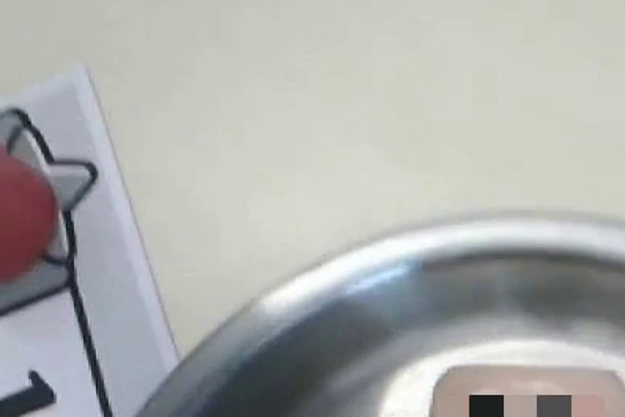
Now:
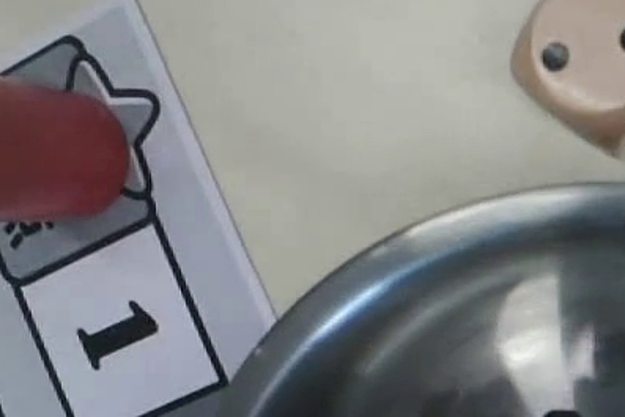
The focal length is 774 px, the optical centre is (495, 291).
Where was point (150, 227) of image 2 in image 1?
[66, 293]
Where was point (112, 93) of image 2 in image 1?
[50, 161]
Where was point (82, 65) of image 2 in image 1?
[24, 134]
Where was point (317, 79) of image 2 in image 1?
[261, 159]
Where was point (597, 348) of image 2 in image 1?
out of view
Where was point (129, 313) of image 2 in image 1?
[27, 384]
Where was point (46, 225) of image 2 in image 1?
out of view
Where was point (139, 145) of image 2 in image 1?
[69, 212]
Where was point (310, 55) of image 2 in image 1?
[257, 139]
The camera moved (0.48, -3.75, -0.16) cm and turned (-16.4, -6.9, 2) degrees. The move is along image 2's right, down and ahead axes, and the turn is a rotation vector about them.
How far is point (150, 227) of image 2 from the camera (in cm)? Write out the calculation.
Same point in image 1: (66, 293)
Lens distortion: small
Corrected for the turn = (66, 293) rotated by (16.4, 6.9, -2) degrees = (164, 85)
Shift in y = 85 - 227 = -142 px
Pixels from centre = 85 - 291 = -206 px
Depth = (focal length * move down - pixels from centre * move ahead) / shift = (774 * (-3.75) - (-206) * (-0.16)) / (-142) = (-2902.5 - 32.96) / (-142) = -2935.46 / (-142) = 20.7 cm
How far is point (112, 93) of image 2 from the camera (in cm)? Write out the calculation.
Same point in image 1: (50, 161)
Lens distortion: small
Corrected for the turn = (50, 161) rotated by (16.4, 6.9, -2) degrees = (126, -54)
Shift in y = -54 - 93 = -147 px
Pixels from centre = -54 - 291 = -345 px
Depth = (focal length * move down - pixels from centre * move ahead) / shift = (774 * (-3.75) - (-345) * (-0.16)) / (-147) = (-2902.5 - 55.2) / (-147) = -2957.7 / (-147) = 20.1 cm
